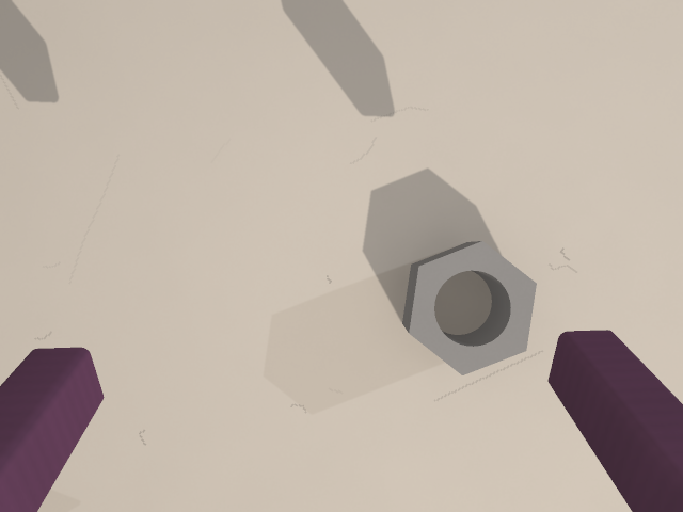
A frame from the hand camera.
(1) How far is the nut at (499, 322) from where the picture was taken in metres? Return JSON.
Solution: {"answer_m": 0.130}
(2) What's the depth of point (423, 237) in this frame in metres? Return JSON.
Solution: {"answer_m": 0.141}
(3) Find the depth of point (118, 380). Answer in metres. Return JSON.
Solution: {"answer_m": 0.144}
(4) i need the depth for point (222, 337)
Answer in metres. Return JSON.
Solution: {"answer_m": 0.143}
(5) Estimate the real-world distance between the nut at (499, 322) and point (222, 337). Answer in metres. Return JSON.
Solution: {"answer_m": 0.083}
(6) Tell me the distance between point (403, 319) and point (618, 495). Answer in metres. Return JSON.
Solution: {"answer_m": 0.086}
